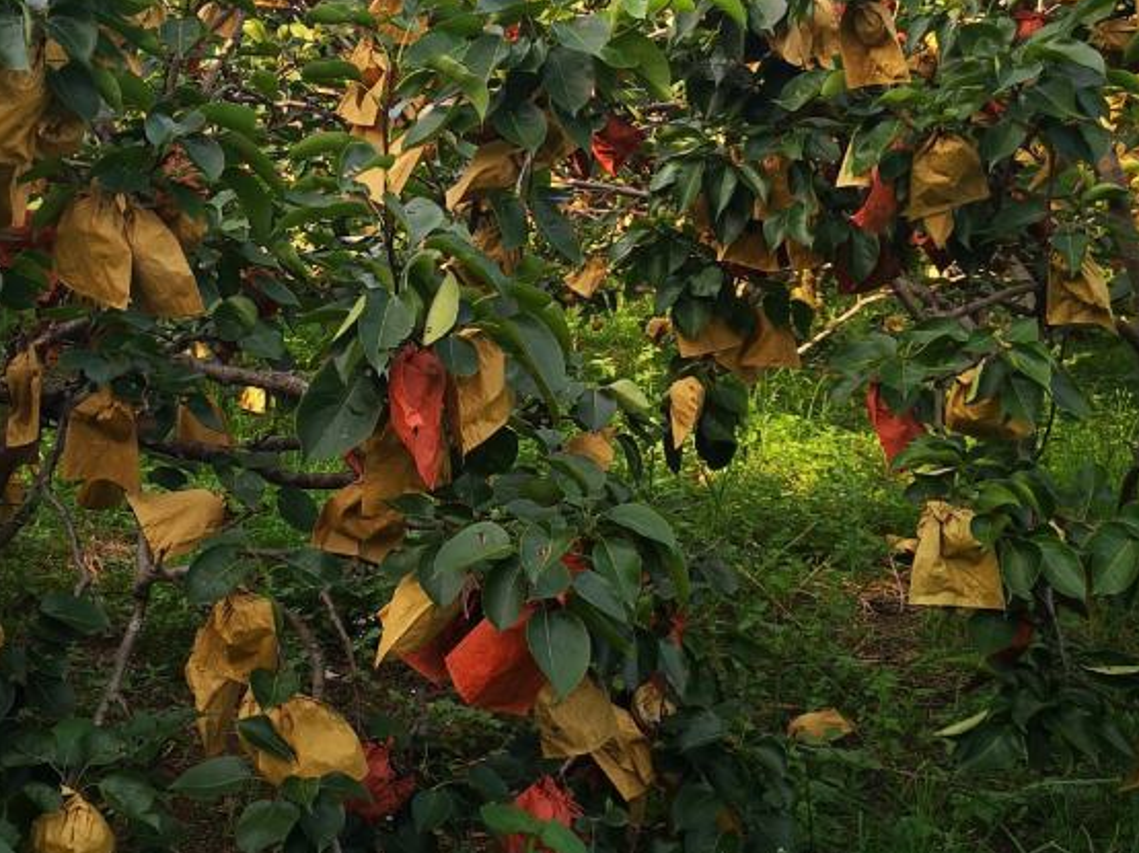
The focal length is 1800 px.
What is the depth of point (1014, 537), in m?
1.914
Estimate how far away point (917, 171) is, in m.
2.012
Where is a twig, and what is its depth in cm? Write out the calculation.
Position in the image: (130, 627)
Opposite edges: (103, 724), (151, 545)
Apparent size = sqrt((151 - 103)^2 + (724 - 545)^2) = 185 px
Real size ≈ 19.1 cm
Distance from the camera = focal length * real size / apparent size = 1800 * 19.1 / 185 = 185.8 cm
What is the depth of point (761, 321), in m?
2.177
